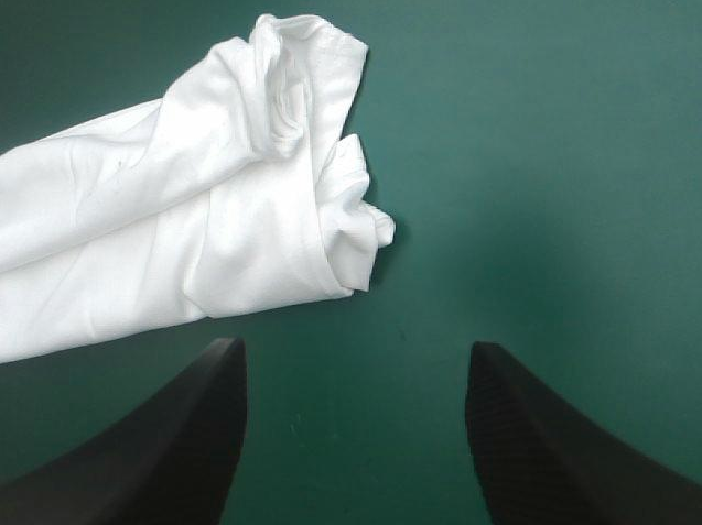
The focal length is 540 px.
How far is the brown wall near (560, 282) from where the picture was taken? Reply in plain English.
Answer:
I can't find the brown wall in this picture.
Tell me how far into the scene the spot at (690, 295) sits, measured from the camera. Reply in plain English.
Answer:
The camera is 25.0 centimetres from the spot at (690, 295).
